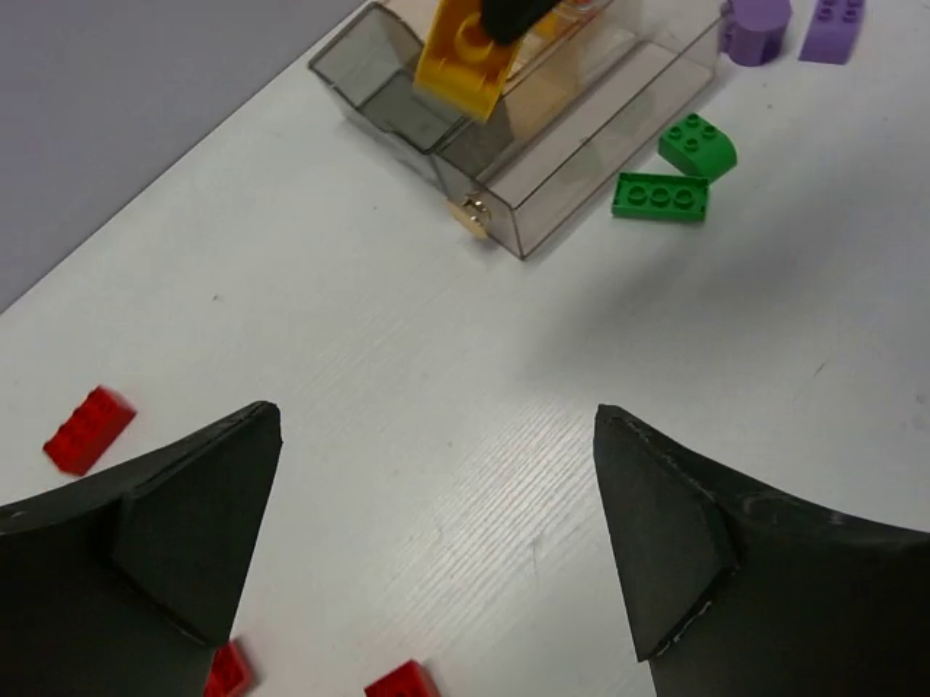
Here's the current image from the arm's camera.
Would the yellow lego @ (462, 66) need a longer hook than the red lego @ (95, 424) to pull it in to the camera? -> No
Imagine showing someone this image flipped left-to-right; which object would they see farther left, the red lego @ (95, 424) or the yellow lego @ (462, 66)? -> The yellow lego
Which would a tape measure from the camera show a bigger reading for, the yellow lego @ (462, 66) or the red lego @ (95, 424)? -> The red lego
Which side edge of the image is the yellow lego @ (462, 66) not nearer to than the red lego @ (95, 424), left or right? -> Left
Once the picture is rotated 180 degrees, which would have the smaller top-origin y pixel value, the red lego @ (95, 424) or the yellow lego @ (462, 66)? -> The red lego
